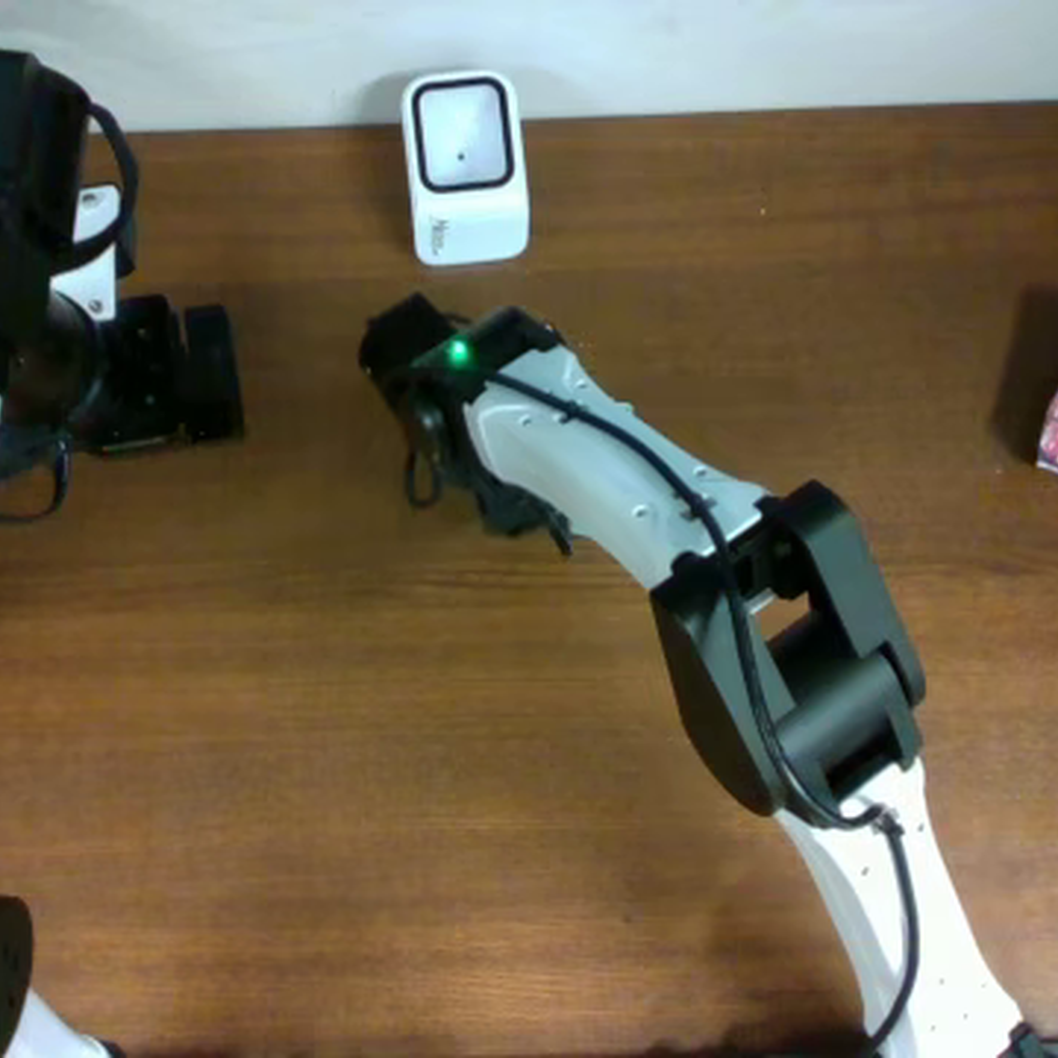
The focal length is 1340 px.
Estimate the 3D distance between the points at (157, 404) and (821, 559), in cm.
29.4
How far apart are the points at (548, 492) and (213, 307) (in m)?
0.186
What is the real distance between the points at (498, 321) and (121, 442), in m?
0.222
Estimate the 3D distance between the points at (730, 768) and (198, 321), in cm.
31.6
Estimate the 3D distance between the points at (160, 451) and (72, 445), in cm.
3.9
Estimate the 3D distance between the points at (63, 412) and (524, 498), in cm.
33.9
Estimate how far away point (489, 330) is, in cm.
71.3
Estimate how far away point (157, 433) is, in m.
0.592
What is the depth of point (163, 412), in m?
0.593
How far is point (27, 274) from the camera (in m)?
0.460
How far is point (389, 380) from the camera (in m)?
0.806
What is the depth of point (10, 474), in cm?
64.6
